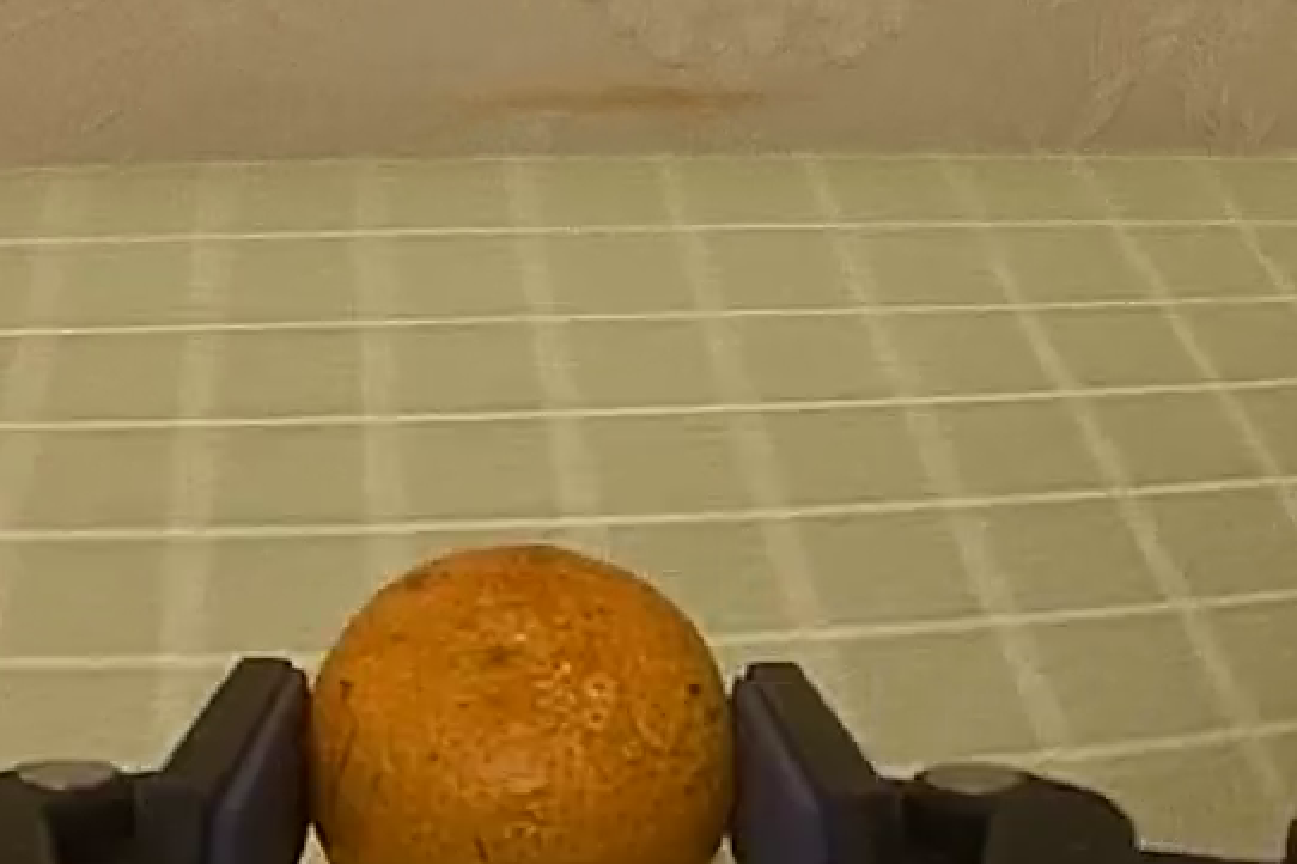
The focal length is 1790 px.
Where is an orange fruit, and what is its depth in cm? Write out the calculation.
Position in the image: (522, 723)
Edges: (309, 757), (731, 757)
Apparent span = 731 - 309 = 422 px
Physical span ~ 3.2 cm
Distance = focal length * physical span / apparent span = 1790 * 3.2 / 422 = 13.6 cm
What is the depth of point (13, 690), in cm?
28.3
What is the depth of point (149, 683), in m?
0.287
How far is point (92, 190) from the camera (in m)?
0.419
